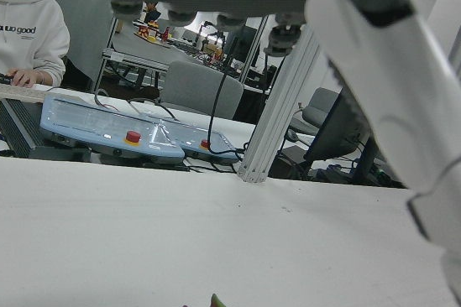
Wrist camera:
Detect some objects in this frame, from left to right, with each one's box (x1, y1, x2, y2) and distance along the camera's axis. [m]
- blue control panel: [40, 95, 185, 164], 0.763 m
- red emergency stop button: [126, 130, 141, 143], 0.771 m
- blue control panel: [159, 118, 238, 164], 1.143 m

